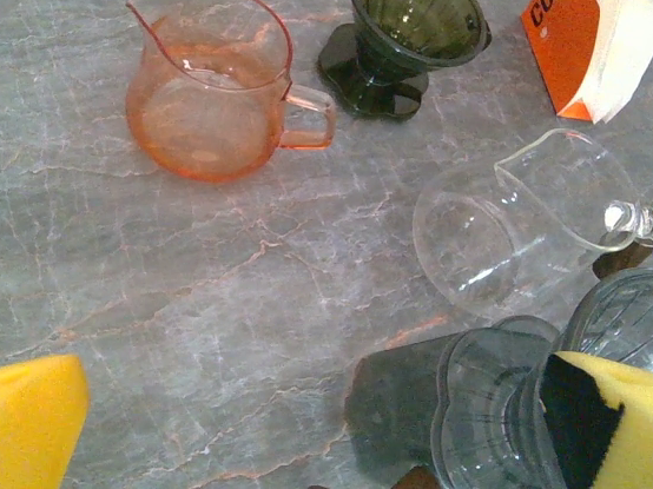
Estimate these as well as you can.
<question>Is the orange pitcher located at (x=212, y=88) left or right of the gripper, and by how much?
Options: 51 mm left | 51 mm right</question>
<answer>51 mm left</answer>
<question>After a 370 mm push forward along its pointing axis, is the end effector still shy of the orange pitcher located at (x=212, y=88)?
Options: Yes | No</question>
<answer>No</answer>
